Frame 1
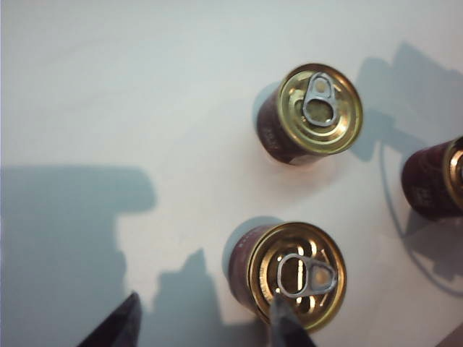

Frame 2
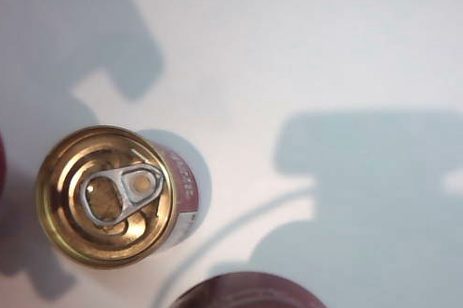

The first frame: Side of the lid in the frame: right.
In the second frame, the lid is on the left.
